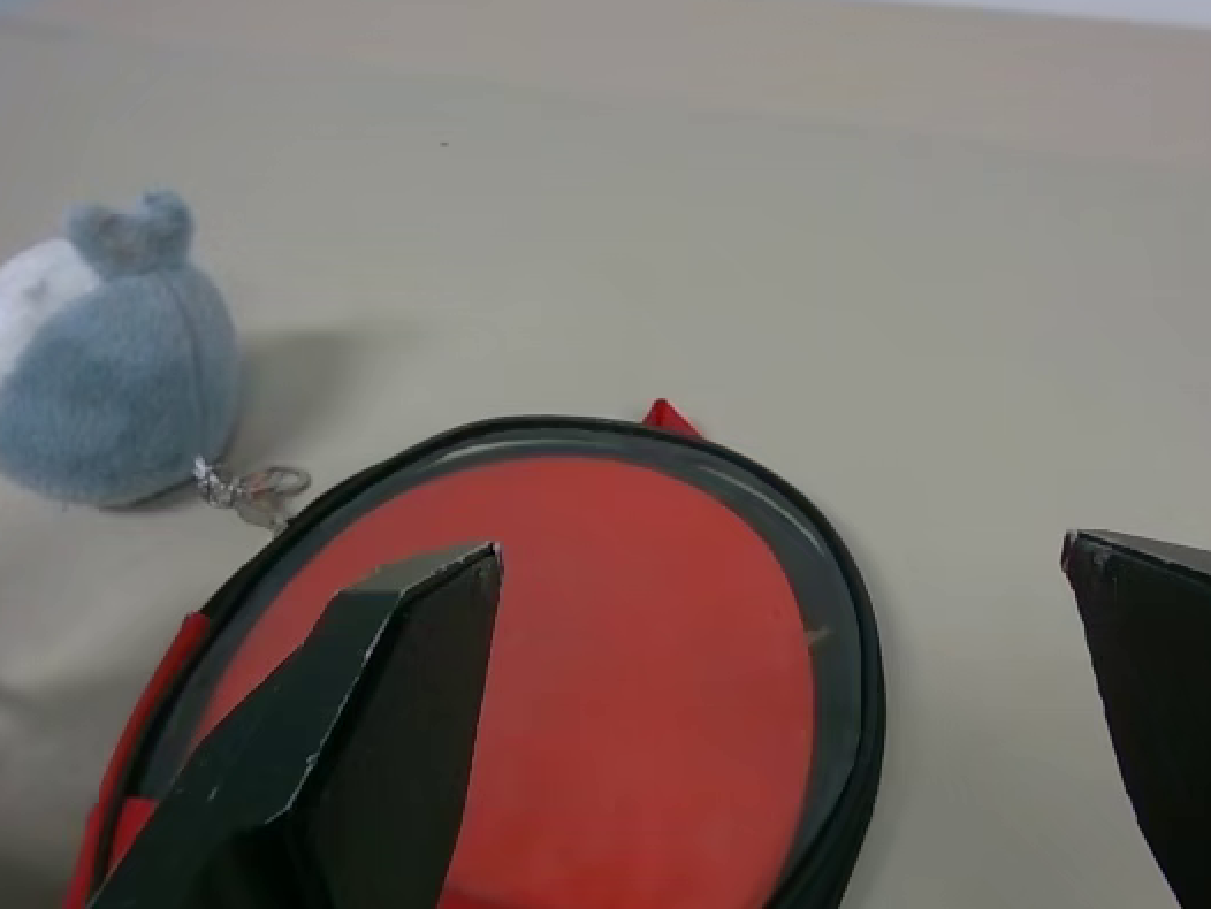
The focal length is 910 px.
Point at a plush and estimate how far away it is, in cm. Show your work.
Position in the image: (97, 346)
Opposite edges: (46, 241), (144, 497)
Span in pixels = sqrt((144 - 46)^2 + (497 - 241)^2) = 274 px
True span ≈ 7.9 cm
Depth = focal length * true span / span in pixels = 910 * 7.9 / 274 = 26.2 cm
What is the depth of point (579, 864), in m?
0.193
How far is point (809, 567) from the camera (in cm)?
24.7
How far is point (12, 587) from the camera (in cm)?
26.4
